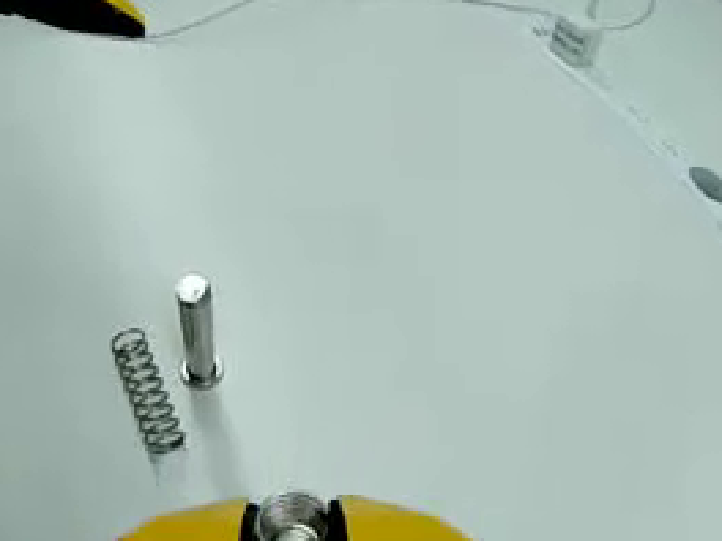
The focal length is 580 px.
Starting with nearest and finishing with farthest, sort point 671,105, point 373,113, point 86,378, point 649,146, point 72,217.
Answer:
point 86,378 < point 72,217 < point 373,113 < point 649,146 < point 671,105

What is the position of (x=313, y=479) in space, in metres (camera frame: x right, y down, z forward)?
(-0.017, 0.079, 0.208)

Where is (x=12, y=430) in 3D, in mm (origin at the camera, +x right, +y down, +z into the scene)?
(-136, 67, 193)

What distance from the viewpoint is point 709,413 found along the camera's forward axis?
25.5 cm

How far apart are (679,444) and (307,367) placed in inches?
7.23

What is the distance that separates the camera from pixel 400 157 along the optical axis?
335mm

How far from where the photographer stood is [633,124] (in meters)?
0.414

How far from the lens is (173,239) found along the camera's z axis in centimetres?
26.9

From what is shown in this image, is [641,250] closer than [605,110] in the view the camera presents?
Yes

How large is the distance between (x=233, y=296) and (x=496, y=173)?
0.585ft

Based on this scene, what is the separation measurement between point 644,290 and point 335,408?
0.625 ft

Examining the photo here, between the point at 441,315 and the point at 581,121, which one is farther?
the point at 581,121

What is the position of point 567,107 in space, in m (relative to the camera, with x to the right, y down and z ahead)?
(0.160, -0.121, 0.408)

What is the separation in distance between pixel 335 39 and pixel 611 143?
0.222 meters

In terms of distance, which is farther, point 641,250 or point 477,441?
point 641,250

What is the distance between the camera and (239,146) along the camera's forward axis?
12.59 inches

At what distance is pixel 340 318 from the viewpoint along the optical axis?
25.7 cm

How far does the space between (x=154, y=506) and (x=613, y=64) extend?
0.511 meters

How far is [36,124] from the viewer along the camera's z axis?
306 mm

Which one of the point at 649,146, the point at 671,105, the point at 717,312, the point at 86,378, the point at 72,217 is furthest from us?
the point at 671,105

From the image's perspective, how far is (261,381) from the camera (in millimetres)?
231

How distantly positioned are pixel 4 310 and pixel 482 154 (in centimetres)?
28.4

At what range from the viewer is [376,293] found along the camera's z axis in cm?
26.9
